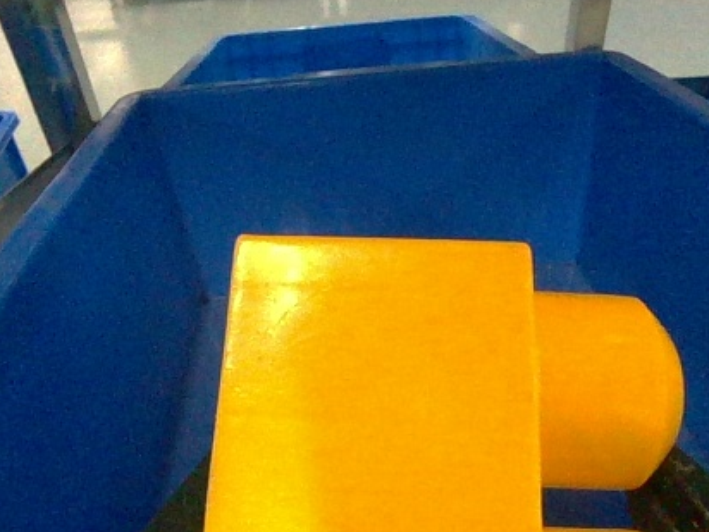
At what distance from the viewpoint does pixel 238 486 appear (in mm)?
68

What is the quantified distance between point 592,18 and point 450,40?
6.81 inches

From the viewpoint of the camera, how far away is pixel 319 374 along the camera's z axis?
0.239 ft

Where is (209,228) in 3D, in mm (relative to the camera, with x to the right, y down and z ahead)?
(-113, -29, 545)

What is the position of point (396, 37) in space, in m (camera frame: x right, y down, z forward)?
(0.050, -0.273, 0.848)

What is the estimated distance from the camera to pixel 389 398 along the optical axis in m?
0.071

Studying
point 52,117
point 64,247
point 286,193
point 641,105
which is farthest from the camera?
point 52,117

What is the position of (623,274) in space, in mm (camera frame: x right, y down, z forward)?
(189, 6, 483)

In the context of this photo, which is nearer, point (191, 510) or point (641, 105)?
point (191, 510)

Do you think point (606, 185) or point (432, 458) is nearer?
point (432, 458)

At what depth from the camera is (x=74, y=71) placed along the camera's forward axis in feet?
2.633

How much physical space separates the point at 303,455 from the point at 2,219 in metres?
0.621

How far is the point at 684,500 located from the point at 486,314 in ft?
0.108

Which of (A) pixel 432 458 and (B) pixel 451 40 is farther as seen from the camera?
(B) pixel 451 40

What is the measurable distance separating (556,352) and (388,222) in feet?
1.564

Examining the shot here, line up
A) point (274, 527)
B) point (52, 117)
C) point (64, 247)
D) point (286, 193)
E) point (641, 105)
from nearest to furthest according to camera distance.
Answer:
point (274, 527) → point (64, 247) → point (641, 105) → point (286, 193) → point (52, 117)

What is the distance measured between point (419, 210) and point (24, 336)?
1.102ft

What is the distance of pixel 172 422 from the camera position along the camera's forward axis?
0.445 meters

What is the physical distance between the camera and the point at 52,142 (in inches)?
31.50

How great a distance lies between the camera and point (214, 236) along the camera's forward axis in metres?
0.549

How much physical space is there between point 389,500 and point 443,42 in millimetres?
842

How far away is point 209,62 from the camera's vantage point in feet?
2.600

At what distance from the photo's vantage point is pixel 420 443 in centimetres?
6.9
